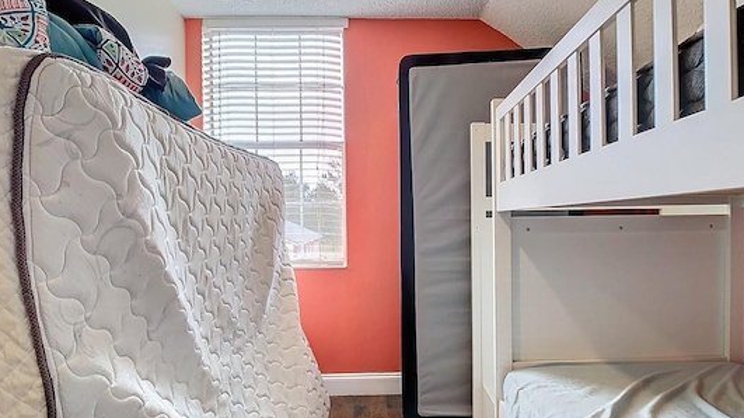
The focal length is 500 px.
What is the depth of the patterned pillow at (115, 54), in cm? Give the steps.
Opposite edges: (76, 25), (145, 86)
Real size ≈ 24.2 cm
Apparent size = √((145 - 76)² + (86 - 25)²) = 92 px
Depth = focal length × real size / apparent size = 500 × 24.2 / 92 = 131.5 cm
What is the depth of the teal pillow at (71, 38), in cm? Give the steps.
Opposite edges: (48, 13), (102, 69)
Real size ≈ 18.3 cm
Apparent size = √((102 - 48)² + (69 - 13)²) = 78 px
Depth = focal length × real size / apparent size = 500 × 18.3 / 78 = 117.3 cm
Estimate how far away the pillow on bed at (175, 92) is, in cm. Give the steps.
Opposite edges: (149, 82), (196, 117)
Real size ≈ 19.9 cm
Apparent size = √((196 - 149)² + (117 - 82)²) = 59 px
Depth = focal length × real size / apparent size = 500 × 19.9 / 59 = 168.6 cm
